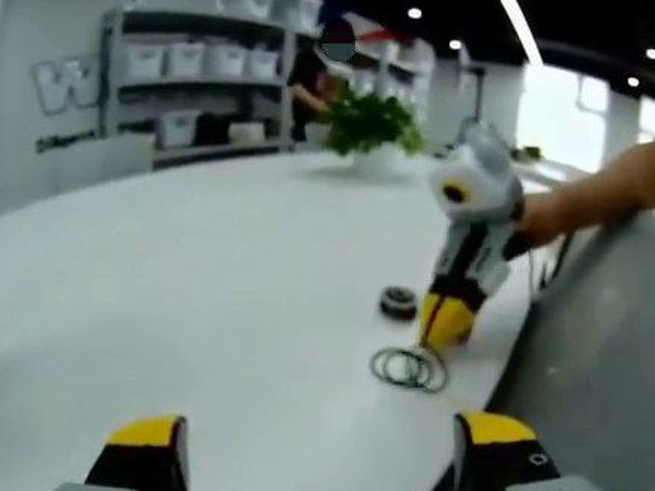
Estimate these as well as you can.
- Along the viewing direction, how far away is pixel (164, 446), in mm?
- Roughly 74 mm.
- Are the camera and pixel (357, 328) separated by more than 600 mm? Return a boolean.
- False
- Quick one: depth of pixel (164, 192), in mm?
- It's roughly 764 mm from the lens.
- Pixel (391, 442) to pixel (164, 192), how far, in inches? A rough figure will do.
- 32 in or so.
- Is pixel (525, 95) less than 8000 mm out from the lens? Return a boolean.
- True
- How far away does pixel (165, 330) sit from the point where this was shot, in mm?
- Its depth is about 273 mm.
